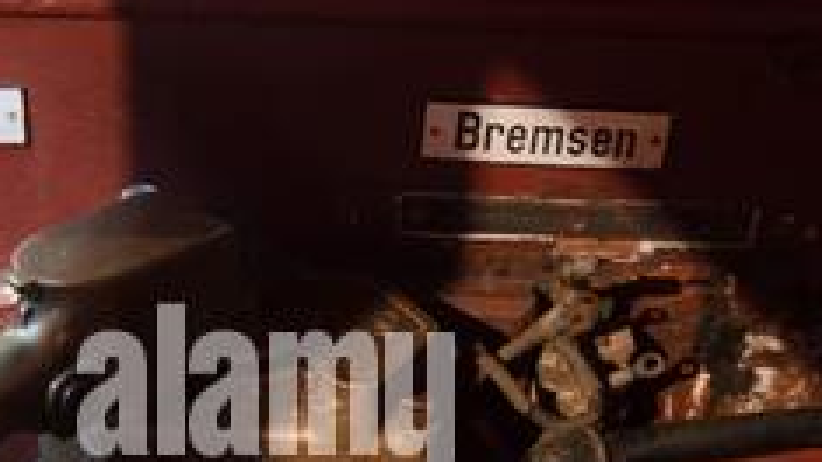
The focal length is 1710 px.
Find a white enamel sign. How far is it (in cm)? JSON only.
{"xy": [543, 138], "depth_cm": 87.8}
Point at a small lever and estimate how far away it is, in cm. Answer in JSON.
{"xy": [12, 365], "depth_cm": 69.8}
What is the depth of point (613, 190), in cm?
89.6
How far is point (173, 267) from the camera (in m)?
0.743
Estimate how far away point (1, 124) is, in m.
0.880
